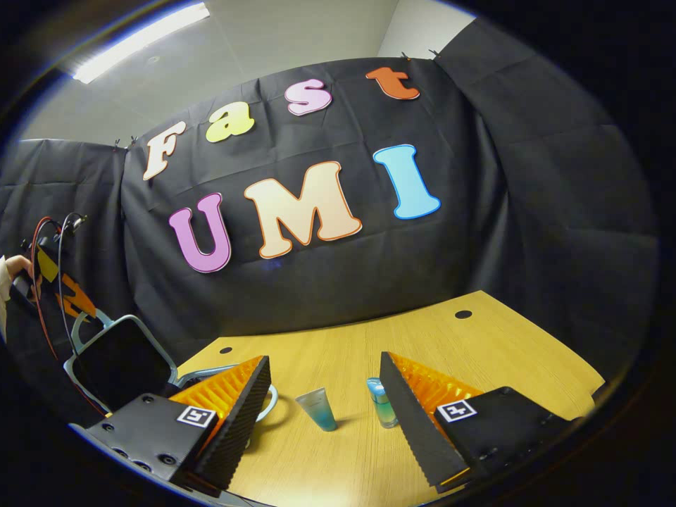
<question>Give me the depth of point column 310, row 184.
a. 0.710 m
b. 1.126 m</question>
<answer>a.</answer>
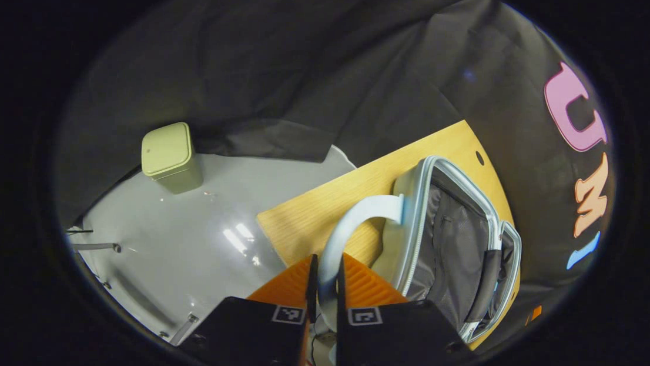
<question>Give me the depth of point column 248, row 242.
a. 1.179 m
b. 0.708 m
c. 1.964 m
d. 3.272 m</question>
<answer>b.</answer>
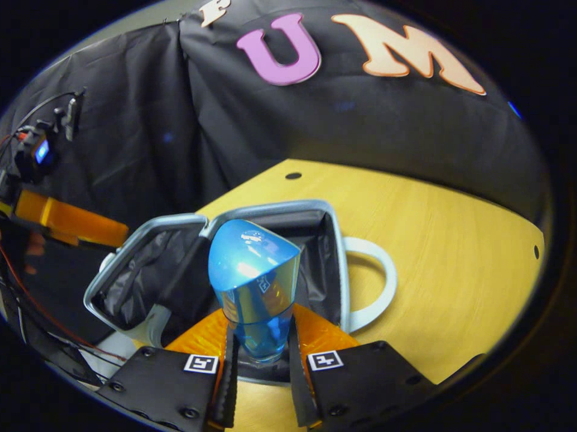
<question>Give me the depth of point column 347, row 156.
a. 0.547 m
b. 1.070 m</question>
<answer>a.</answer>
